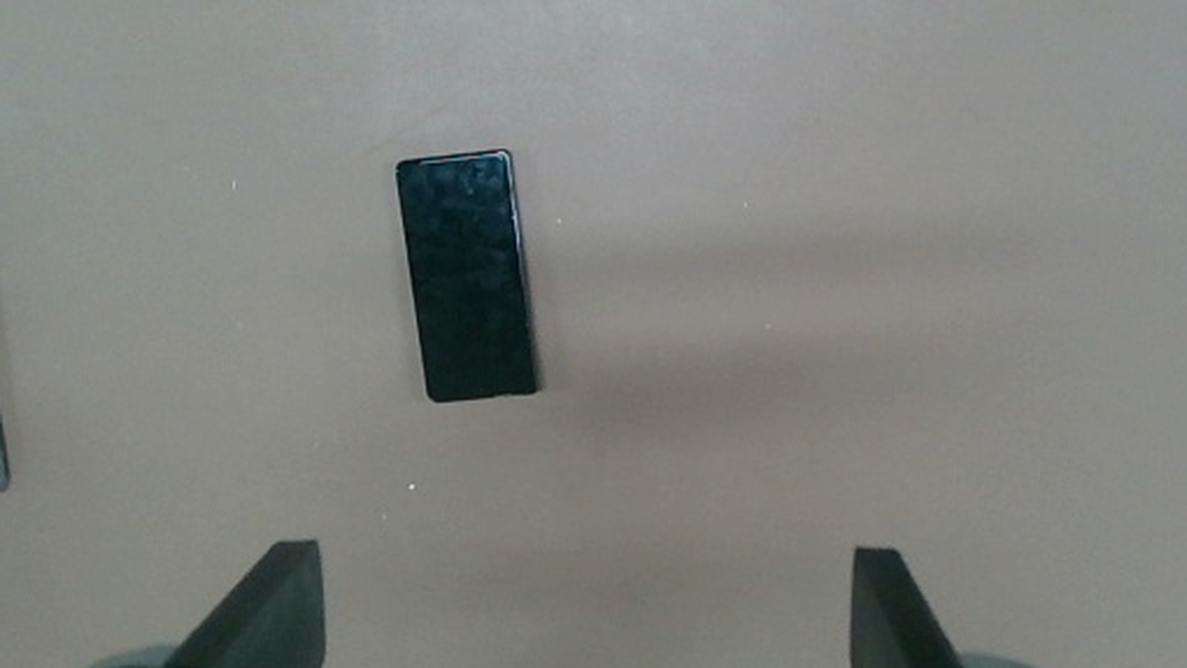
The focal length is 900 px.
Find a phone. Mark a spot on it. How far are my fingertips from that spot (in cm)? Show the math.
Where the fingertips would meet: pixel (595, 569), depth ≈ 16.4 cm
Phone: pixel (459, 215), depth ≈ 56.4 cm
Forward = object depth - fingertip depth = 56.4 - 16.4 = 40.0 cm
Right of the fingertips ≈ -11.2 cm
Down from the fingertips ≈ -7.6 cm
Total distance = √(forward² + right² + down²) = √(40.0² + (-11.2)² + (-7.6)²) = 42.2 cm
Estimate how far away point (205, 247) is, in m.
0.573
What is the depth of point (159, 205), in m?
0.568
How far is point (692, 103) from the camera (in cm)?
56.2
